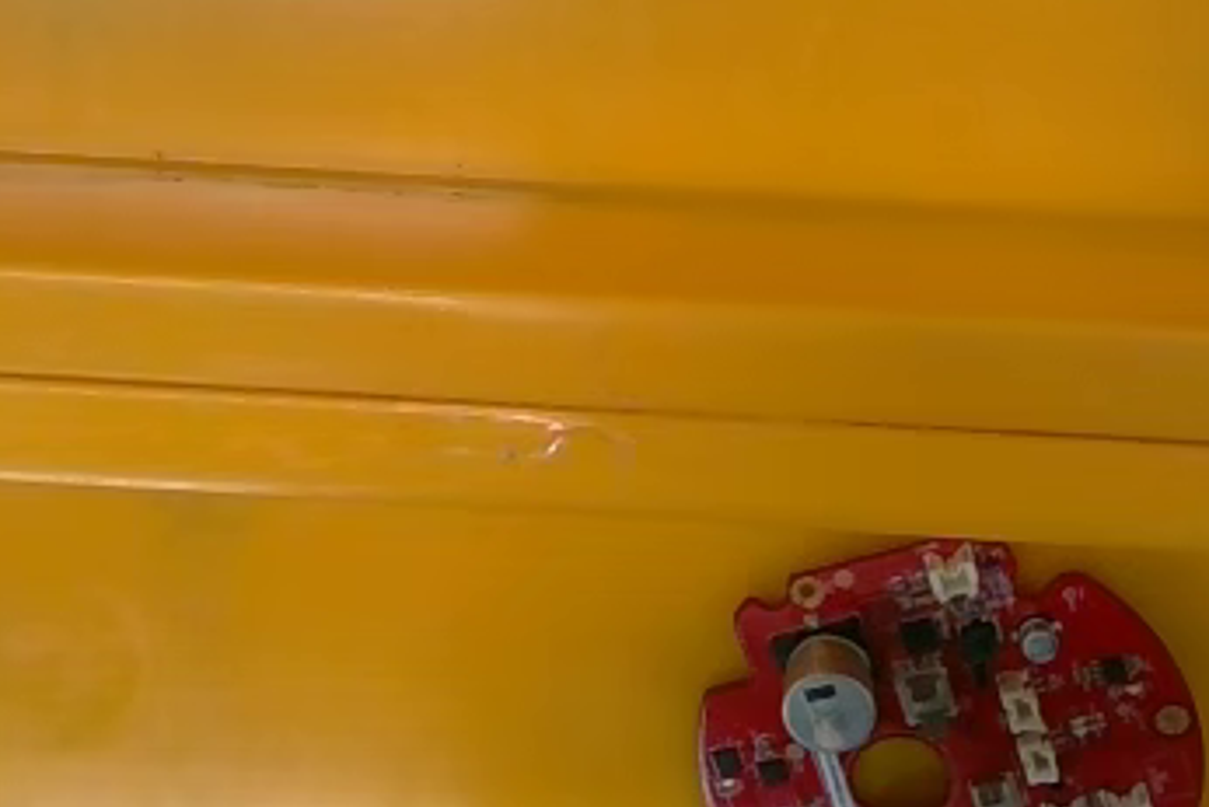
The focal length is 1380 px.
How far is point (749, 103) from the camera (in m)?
0.233
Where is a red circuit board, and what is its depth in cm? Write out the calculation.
Position in the image: (1070, 693)
Endpoints: (704, 775), (1198, 733)
Apparent size = √((1198 - 704)² + (775 - 733)²) = 496 px
Real size ≈ 9.0 cm
Depth = focal length × real size / apparent size = 1380 × 9.0 / 496 = 25.0 cm
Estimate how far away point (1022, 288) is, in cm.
19.3
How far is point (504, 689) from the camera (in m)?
0.262
